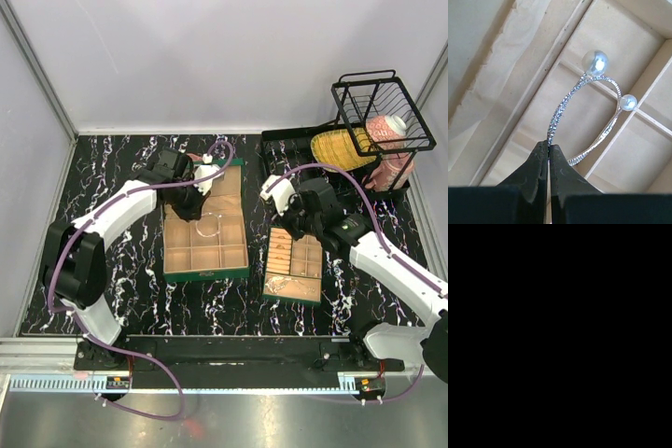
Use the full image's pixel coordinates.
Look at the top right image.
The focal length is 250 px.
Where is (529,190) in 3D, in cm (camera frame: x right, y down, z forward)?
(-1.0, 2.4, 7.5)

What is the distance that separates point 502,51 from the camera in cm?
12.7

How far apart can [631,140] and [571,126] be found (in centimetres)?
6.4

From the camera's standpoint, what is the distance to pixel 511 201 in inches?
1.38

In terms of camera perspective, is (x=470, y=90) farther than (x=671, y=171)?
No

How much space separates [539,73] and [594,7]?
9.1cm

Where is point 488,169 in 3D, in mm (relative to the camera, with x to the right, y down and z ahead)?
(-54, 44, 183)

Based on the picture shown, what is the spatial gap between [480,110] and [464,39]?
5.7 centimetres

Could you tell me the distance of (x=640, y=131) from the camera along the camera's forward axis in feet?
0.816

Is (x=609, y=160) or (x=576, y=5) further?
(x=609, y=160)

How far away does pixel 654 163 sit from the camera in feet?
0.848

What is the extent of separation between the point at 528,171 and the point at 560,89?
5.63 inches

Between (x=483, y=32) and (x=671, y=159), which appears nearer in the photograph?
(x=483, y=32)

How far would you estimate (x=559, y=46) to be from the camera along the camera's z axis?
17.0 cm

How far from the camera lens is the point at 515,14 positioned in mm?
119

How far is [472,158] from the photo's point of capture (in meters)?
0.181

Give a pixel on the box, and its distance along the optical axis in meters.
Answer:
(647, 71), 0.229 meters

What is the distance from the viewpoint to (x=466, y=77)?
12.1 cm
